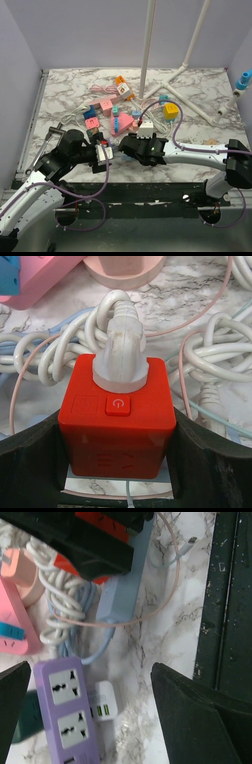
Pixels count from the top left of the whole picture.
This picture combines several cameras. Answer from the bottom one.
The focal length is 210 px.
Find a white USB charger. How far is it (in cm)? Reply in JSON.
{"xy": [105, 707], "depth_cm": 26.8}
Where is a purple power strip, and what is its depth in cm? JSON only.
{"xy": [68, 720], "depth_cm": 22.1}
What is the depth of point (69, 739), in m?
0.218
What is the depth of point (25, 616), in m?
0.320
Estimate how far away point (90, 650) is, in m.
0.317
